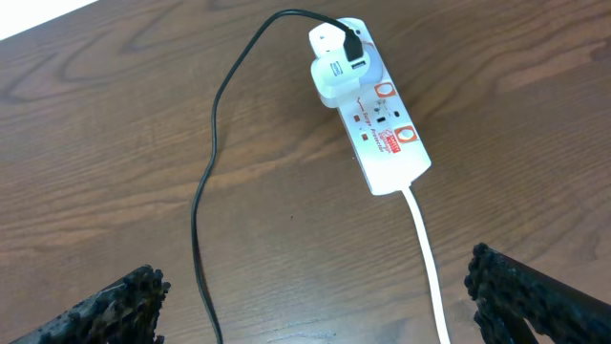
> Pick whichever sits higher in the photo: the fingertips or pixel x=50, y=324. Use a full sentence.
In the photo, the fingertips appear higher than pixel x=50, y=324.
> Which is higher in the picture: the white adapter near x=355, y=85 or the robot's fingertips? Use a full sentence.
The white adapter near x=355, y=85 is higher in the picture.
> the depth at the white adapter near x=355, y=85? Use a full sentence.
The range from the camera to the white adapter near x=355, y=85 is 305 mm.
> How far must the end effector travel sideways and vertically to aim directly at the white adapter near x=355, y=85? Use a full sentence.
The gripper is lined up with the white adapter near x=355, y=85 once it moves 50 mm right and 21 mm up.
